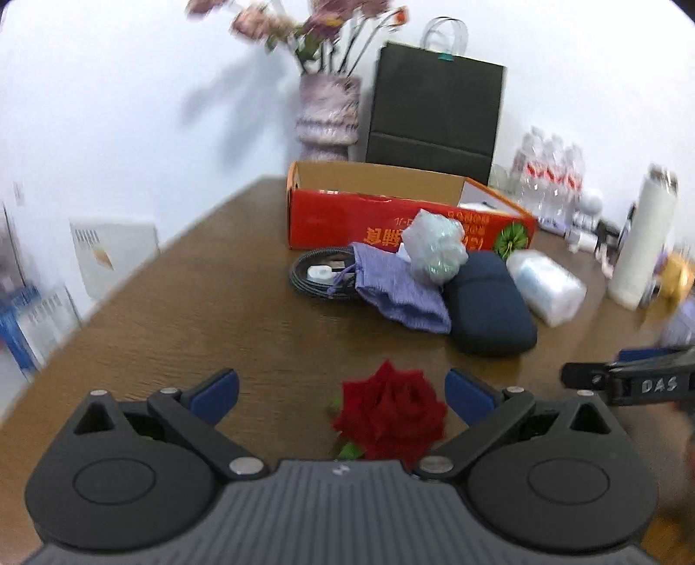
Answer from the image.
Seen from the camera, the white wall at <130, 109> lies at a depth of 0.63 meters.
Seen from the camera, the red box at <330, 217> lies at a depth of 0.33 meters.
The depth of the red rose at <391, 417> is 0.14 meters.
